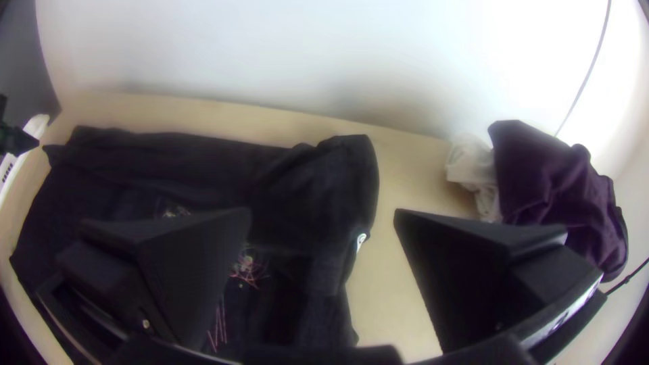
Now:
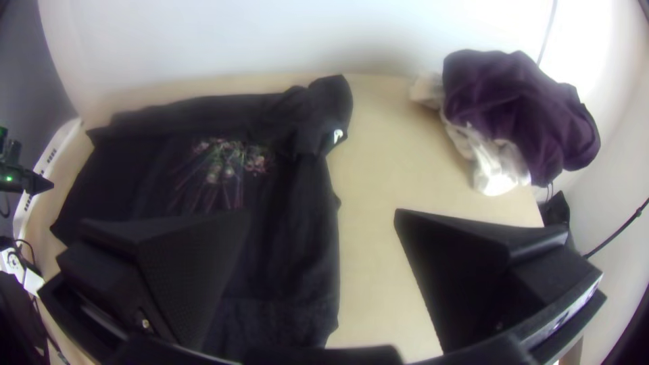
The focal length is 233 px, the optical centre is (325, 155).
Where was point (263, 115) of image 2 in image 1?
[254, 190]
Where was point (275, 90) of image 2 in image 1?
[272, 142]
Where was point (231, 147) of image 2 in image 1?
hidden
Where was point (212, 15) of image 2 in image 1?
[204, 16]
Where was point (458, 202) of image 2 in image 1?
hidden
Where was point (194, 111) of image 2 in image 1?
[162, 154]
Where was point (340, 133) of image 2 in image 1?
[363, 236]
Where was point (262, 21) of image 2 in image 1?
[265, 34]
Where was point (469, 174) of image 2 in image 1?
hidden
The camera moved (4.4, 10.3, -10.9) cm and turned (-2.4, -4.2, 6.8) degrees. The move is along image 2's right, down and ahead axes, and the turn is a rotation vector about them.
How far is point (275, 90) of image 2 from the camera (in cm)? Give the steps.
In image 1: (272, 142)
Lens distortion: small
Corrected for the turn = (272, 142) rotated by (2.4, 4.2, -6.8) degrees = (288, 138)
Disparity in y = 138 - 90 = 48 px
Pixels from centre = 138 - 155 = -17 px
Depth = (focal length * move down - pixels from centre * move ahead) / disparity = (233 * 10.3 - (-17) * (-10.9)) / 48 = (2399.9 - 185.3) / 48 = 2214.6 / 48 = 46.1 cm
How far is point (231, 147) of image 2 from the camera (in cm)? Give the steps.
In image 1: hidden, so can't triangulate
Depth: about 35.3 cm
